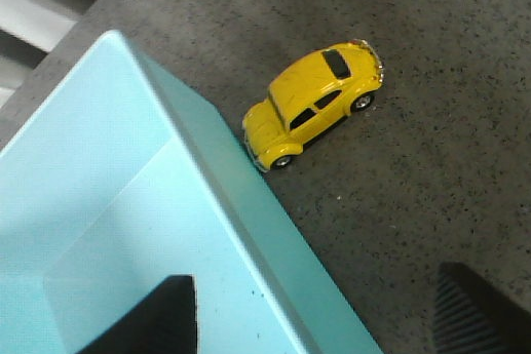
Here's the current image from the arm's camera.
**Question:** What's the depth of the beetle in this frame in inches? A rough figure will do. Answer in JSON.
**Answer:** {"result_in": 13}

**Question:** Quick check: width of the beetle in inches? A rough figure will do. Answer in JSON.
**Answer:** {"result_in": 2}

**Question:** How long is the beetle in reality in inches? A rough figure will do. Answer in JSON.
**Answer:** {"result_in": 4}

